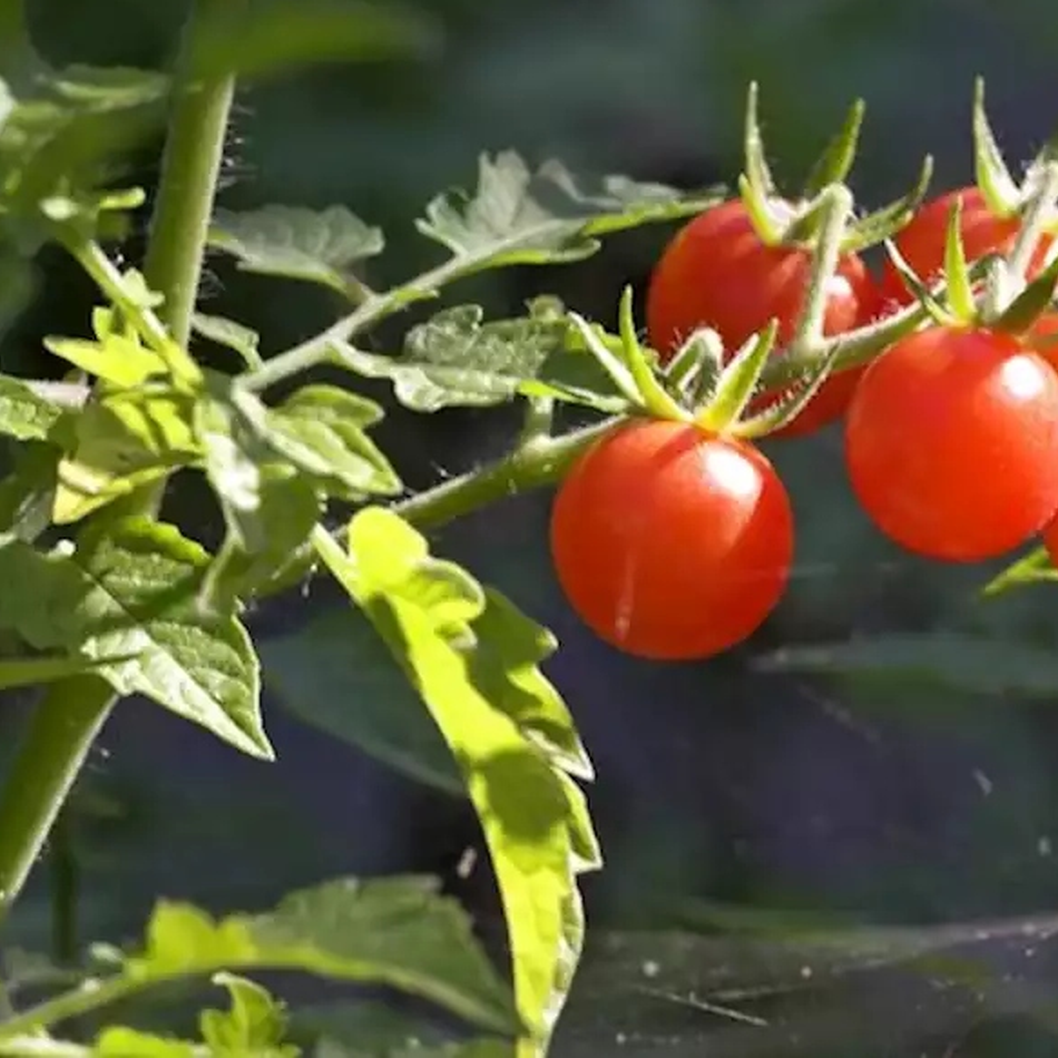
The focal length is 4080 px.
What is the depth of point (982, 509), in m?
0.441
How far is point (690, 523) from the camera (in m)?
0.434
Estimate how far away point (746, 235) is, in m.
0.462
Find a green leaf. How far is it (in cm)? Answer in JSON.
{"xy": [489, 741], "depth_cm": 40.3}
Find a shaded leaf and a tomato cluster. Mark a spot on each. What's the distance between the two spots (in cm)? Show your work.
Shaded leaf: pixel (336, 942), depth: about 38.5 cm
Tomato cluster: pixel (908, 452), depth: about 43.7 cm
Gap across the image: about 7.3 cm
Depth gap = 43.7 - 38.5 = 5.2 cm
Straight-line distance = sqrt(gap across the image^2 + depth gap^2) = sqrt(7.3^2 + 5.2^2) = 9.0 cm
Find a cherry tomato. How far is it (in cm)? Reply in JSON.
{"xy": [672, 541], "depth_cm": 43.3}
